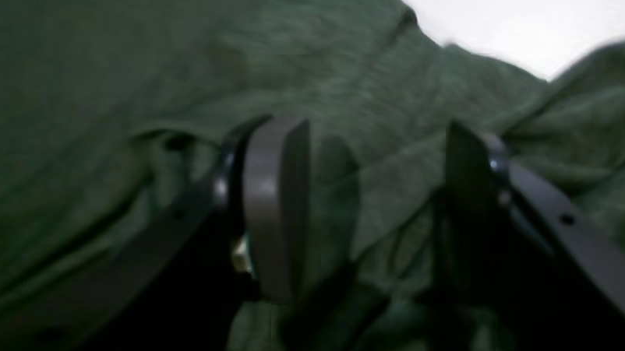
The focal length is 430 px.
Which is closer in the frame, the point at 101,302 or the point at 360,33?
the point at 101,302

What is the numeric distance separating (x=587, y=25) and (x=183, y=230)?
14.0 centimetres

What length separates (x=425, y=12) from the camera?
149mm

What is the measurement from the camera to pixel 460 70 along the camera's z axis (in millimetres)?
138

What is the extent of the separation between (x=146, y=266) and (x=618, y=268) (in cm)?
7.3

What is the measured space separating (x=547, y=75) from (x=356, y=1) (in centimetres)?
7.2

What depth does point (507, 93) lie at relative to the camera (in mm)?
134

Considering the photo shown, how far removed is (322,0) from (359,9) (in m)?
0.01

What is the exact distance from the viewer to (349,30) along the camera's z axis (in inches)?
5.98

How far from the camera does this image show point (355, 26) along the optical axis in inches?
5.94

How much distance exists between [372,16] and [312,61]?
1.03 inches

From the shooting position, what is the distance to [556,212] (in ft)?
0.24

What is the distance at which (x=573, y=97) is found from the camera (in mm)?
117

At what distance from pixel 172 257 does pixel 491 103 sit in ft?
0.35

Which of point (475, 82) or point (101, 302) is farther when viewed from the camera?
point (475, 82)

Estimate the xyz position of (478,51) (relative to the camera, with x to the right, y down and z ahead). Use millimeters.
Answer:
(58, -43, 143)

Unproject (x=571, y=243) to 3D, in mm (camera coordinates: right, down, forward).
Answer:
(43, 11, 65)

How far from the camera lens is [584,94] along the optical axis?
11.5 cm

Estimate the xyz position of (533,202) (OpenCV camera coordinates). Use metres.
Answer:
(0.043, 0.005, 0.077)

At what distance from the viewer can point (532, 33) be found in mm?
141
